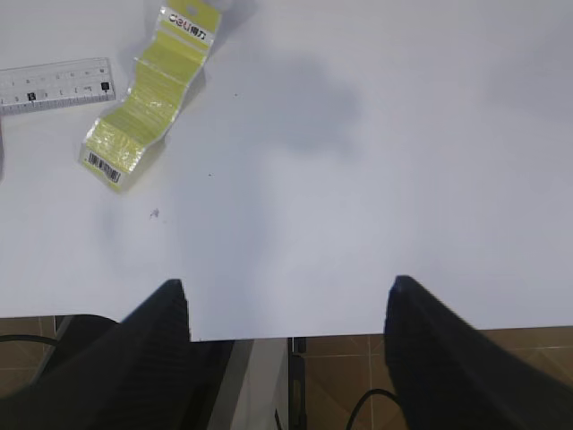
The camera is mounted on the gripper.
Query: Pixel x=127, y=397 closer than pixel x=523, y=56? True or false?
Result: true
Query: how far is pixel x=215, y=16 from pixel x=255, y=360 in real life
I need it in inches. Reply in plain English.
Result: 27.6 in or so.
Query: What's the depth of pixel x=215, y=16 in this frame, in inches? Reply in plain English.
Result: About 11.0 in from the camera.
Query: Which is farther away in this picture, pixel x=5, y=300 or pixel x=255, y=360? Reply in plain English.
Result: Looks like pixel x=255, y=360.
